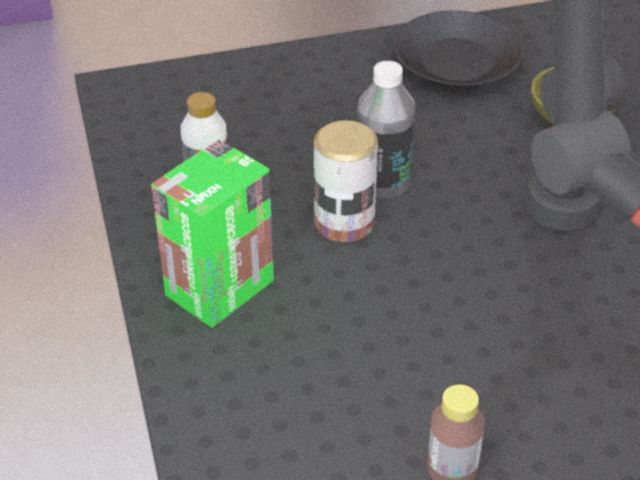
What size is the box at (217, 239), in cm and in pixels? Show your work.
Actual size ≈ 17.4 cm
Opposite edges: (206, 148), (227, 315)
Size in the image = √((227 − 206)² + (315 − 148)²) = 168 px
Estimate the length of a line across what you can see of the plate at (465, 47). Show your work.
Actual size ≈ 16.4 cm
Opposite edges: (394, 47), (523, 47)
Size in the image = 523 − 394 = 129 px
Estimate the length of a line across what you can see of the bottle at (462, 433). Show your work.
Actual size ≈ 4.5 cm
Opposite edges: (430, 430), (482, 435)
Size in the image = √((482 − 430)² + (435 − 430)²) = 52 px
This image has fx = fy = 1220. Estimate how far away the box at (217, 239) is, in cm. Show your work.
Distance from the camera = focal length × actual size ÷ size in the image = 1220 × 17.4 ÷ 168 = 126.4 cm
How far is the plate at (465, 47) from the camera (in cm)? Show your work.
Distance from the camera = focal length × actual size ÷ size in the image = 1220 × 16.4 ÷ 129 = 155.1 cm
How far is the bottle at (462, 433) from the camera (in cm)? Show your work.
Distance from the camera = focal length × actual size ÷ size in the image = 1220 × 4.5 ÷ 52 = 105.6 cm
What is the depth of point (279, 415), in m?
1.159
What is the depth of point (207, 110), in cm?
131.2
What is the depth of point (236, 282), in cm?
123.4
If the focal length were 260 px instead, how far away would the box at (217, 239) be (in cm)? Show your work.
Distance from the camera = focal length × actual size ÷ size in the image = 260 × 17.4 ÷ 168 = 26.9 cm
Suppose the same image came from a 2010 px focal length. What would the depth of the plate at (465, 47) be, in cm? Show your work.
Distance from the camera = focal length × actual size ÷ size in the image = 2010 × 16.4 ÷ 129 = 255.5 cm
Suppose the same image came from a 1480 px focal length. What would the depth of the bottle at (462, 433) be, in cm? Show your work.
Distance from the camera = focal length × actual size ÷ size in the image = 1480 × 4.5 ÷ 52 = 128.1 cm
